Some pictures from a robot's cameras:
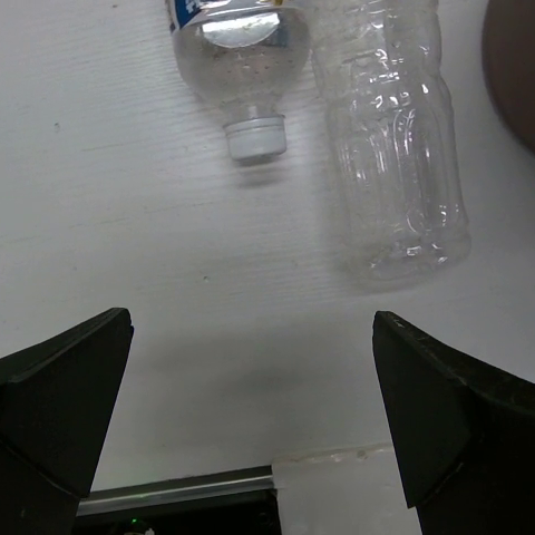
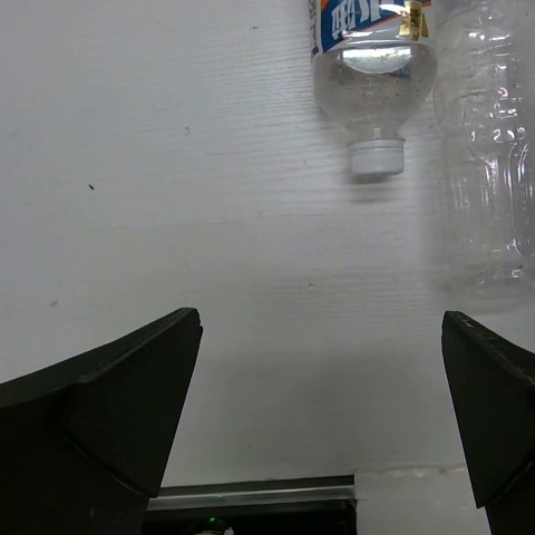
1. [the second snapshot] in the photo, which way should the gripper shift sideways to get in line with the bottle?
Right
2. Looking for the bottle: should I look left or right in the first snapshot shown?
Right
